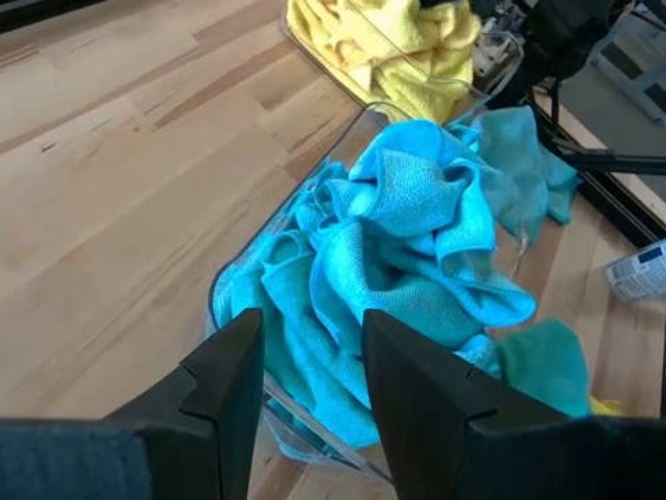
### What's the depth of the yellow towel seen at x=393, y=47 in this frame?
44.8 centimetres

### Does the yellow towel seen at x=393, y=47 lie on the left-hand or right-hand side of the gripper?
right

### What distance along the pointing axis separates the jaws from the teal-blue microfibre towel seen at x=378, y=242?
18.0 centimetres

### For alignment with the teal-blue microfibre towel seen at x=378, y=242, what lateral step should the arm take?
5.4 centimetres to the right

